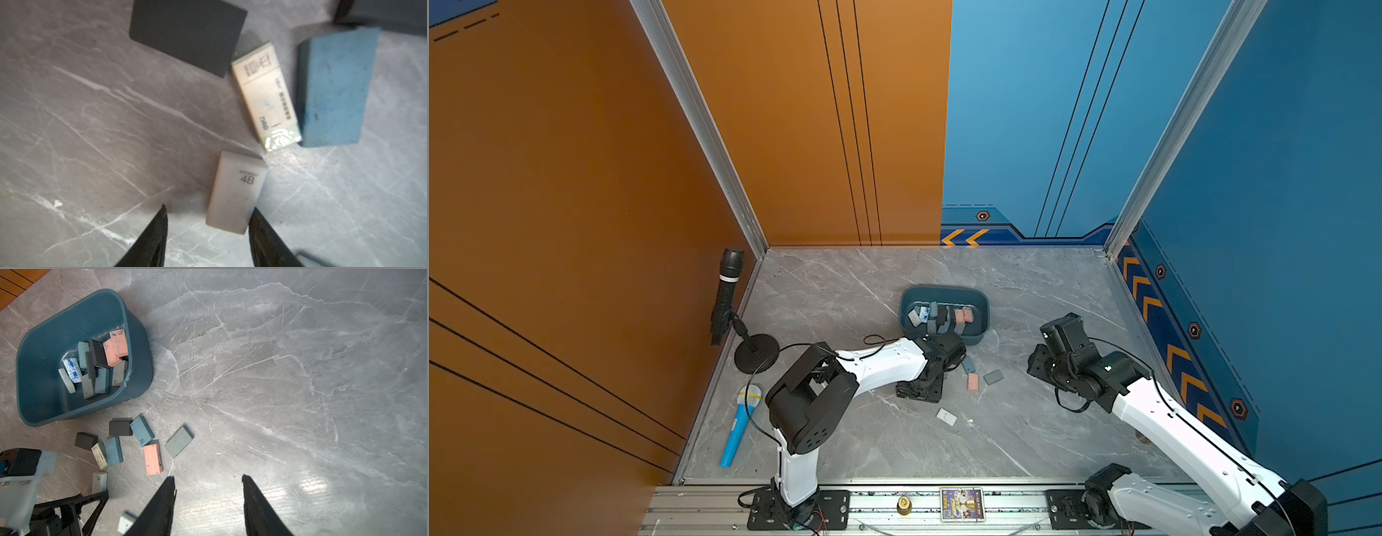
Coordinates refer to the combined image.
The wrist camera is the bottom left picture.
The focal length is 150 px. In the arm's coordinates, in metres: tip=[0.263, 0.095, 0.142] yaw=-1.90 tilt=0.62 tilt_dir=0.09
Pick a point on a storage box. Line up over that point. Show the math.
Storage box: pixel (46, 326)
Going straight down, the gripper lands at: (234, 445)
Gap right in the picture: about -0.317 m
Gap up in the picture: about 0.183 m
Picture right, in the arm's axes = (cos(yaw), sin(yaw)) = (cos(-1.90), sin(-1.90)) = (-0.323, -0.946)
Picture up, in the arm's axes = (-sin(yaw), cos(yaw)) = (0.946, -0.323)
Move = gap right * picture right + gap up * picture up = -0.317 * (-0.323, -0.946) + 0.183 * (0.946, -0.323) = (0.276, 0.241) m
New position = tip + move = (0.263, 0.095) + (0.276, 0.241) = (0.539, 0.336) m
Length of the move = sqrt(0.276^2 + 0.241^2) = 0.366 m
Lined up before moving (within 0.02 m)? 0.366 >= 0.02, so no
